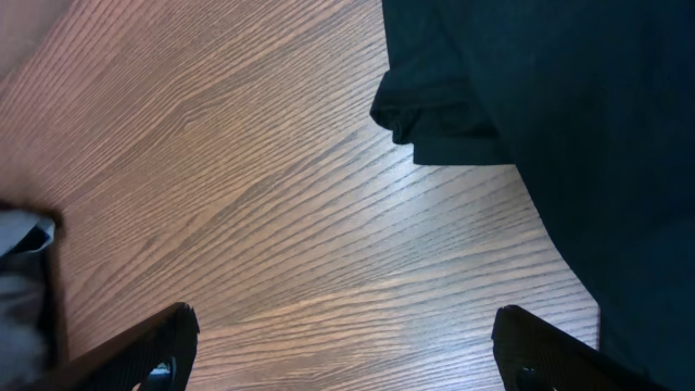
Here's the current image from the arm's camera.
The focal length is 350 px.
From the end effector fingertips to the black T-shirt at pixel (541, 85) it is 186 millimetres.
